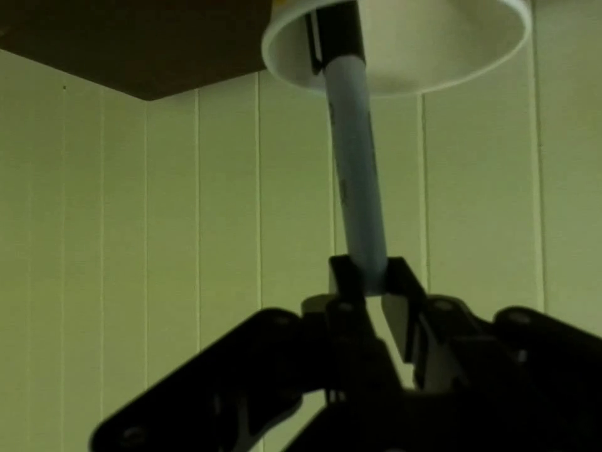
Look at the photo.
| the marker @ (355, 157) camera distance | 14 cm |
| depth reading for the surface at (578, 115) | 33 cm |
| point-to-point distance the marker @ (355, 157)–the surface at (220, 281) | 38 cm |
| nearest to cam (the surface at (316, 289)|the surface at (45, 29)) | the surface at (45, 29) |
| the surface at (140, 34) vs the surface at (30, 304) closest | the surface at (140, 34) |
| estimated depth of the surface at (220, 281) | 49 cm |
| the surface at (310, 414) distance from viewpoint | 44 cm |
